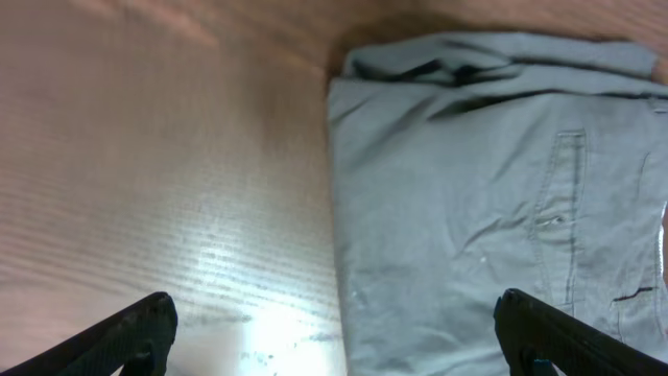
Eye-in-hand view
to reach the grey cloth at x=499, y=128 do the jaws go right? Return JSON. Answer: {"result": true}
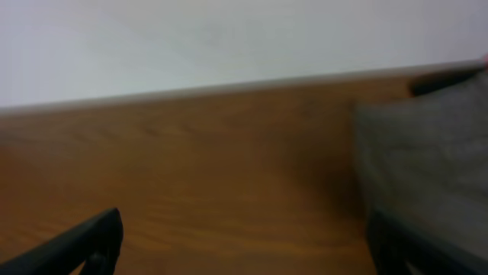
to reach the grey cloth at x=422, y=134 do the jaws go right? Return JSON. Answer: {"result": true}
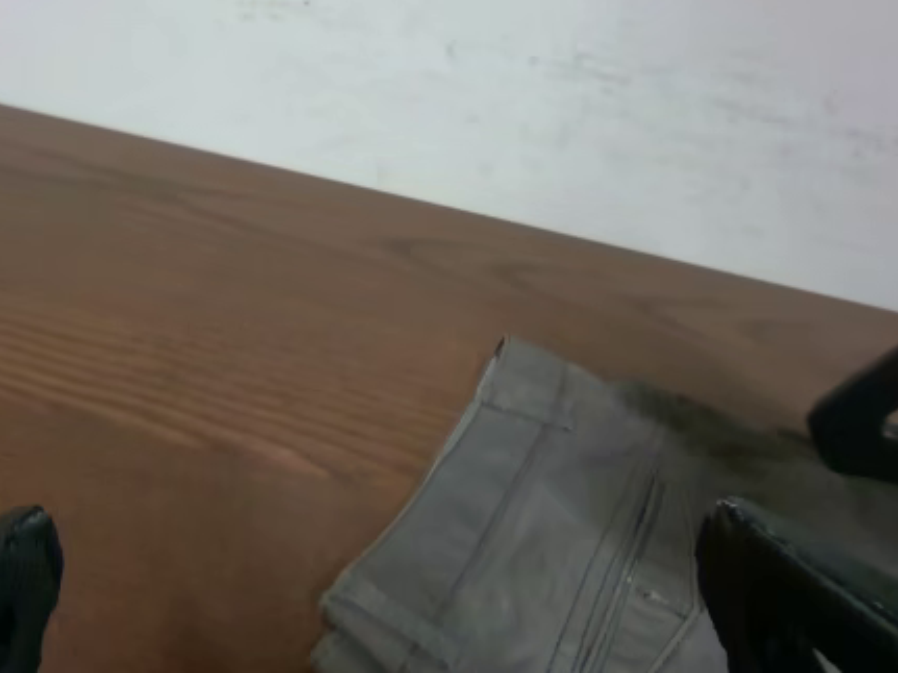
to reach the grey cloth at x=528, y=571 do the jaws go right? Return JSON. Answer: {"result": true}
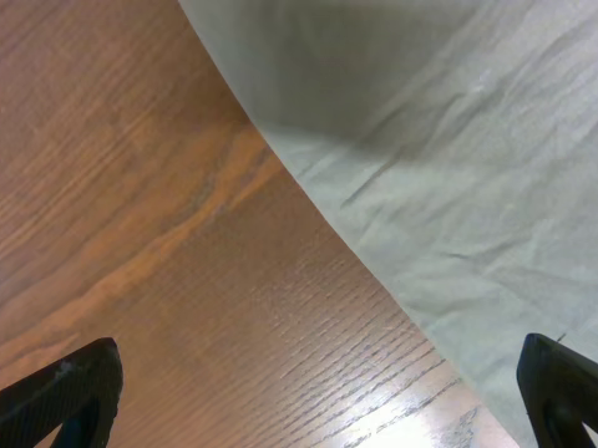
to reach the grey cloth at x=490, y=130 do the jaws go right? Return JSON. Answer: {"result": true}
